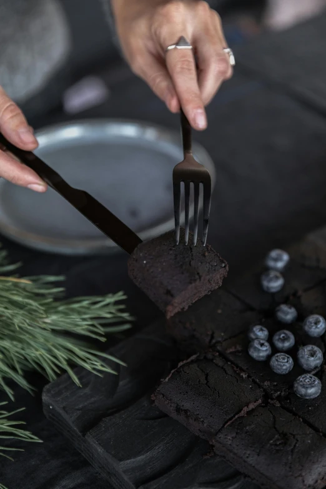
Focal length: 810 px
> Give the depth of the metal fork relative to the camera. I need it in millimeters. No need to be exact.
534 mm
> Estimate the camera's range to the chocolate cake slice at pixel [175, 271]. I need it in millimeters. No need to be exact.
490 mm
> Which sits in front relative to the camera, the spot at pixel [146, 201] or the chocolate brownie at pixel [207, 395]?
The chocolate brownie at pixel [207, 395]
> Depth estimate for the cluster of blueberry, please. I need it in millimeters. No need to be exact.
527 mm
> So is the spot at pixel [243, 206] further from the camera than 500 mm, would you say?
Yes
